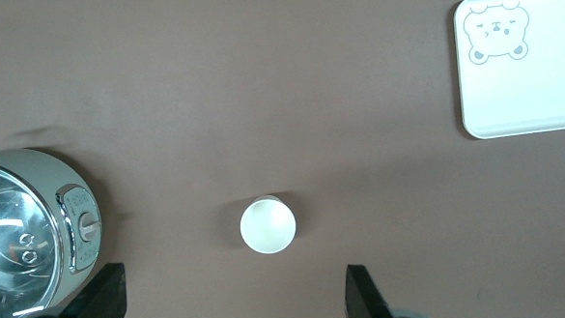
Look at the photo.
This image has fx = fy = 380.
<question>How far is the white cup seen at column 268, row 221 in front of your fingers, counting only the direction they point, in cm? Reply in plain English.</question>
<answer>Only counting the approach direction, the white cup seen at column 268, row 221 is forward of the fingertip plane by 36.9 cm.</answer>
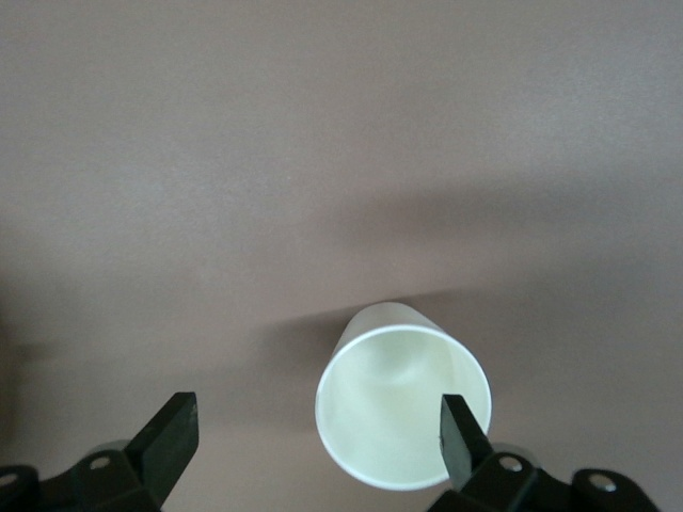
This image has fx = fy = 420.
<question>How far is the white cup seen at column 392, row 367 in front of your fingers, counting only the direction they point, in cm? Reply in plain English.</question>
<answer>Only counting the approach direction, the white cup seen at column 392, row 367 is forward of the fingertip plane by 9.4 cm.</answer>
